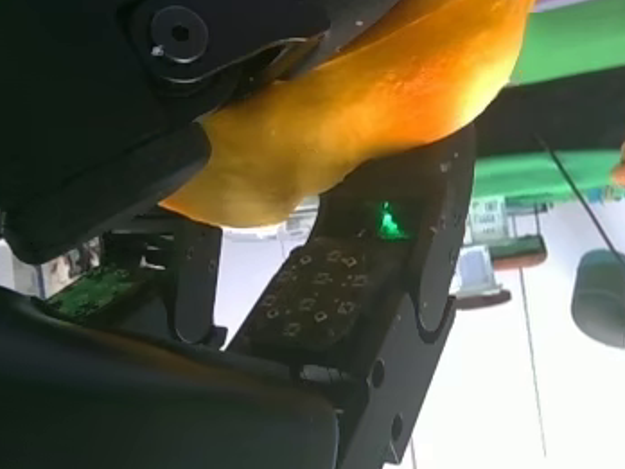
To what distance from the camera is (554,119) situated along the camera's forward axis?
0.783 meters

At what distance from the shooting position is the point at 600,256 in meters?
1.438

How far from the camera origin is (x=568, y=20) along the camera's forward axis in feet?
1.048

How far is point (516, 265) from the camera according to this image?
934mm

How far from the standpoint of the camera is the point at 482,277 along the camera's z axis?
2.897ft

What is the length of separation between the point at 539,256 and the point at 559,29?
64.3 centimetres

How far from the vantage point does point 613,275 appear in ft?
4.621

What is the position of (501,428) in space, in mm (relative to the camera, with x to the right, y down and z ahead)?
(494, 504, 1823)

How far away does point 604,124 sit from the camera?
0.774 meters

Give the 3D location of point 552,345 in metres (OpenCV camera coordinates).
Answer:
(0.620, 0.287, 1.802)

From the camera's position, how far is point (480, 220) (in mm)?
872

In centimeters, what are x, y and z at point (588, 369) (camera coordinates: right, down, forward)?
(70.2, 34.2, 177.1)

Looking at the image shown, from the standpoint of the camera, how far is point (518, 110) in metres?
0.790
